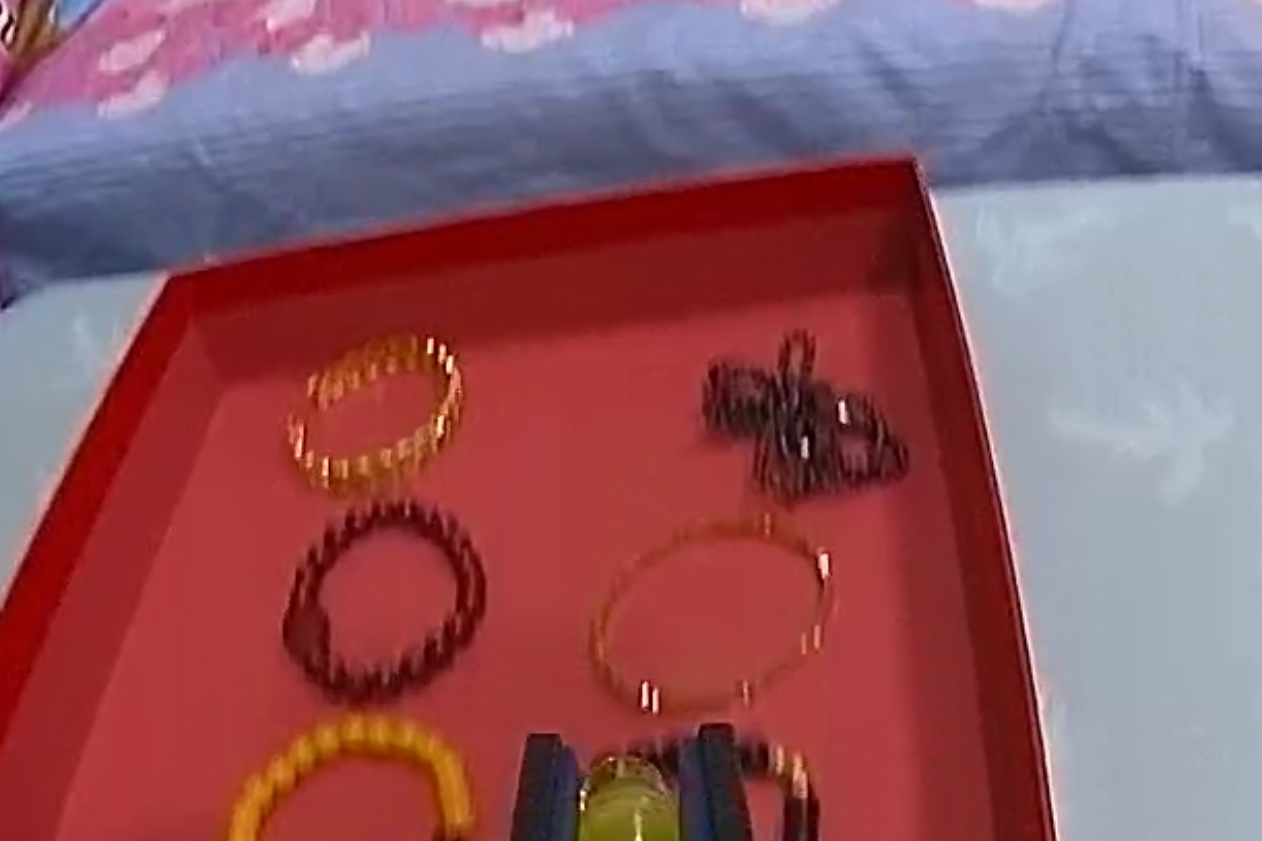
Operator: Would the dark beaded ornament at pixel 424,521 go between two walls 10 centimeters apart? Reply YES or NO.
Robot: YES
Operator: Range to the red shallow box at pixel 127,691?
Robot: 33.1 centimeters
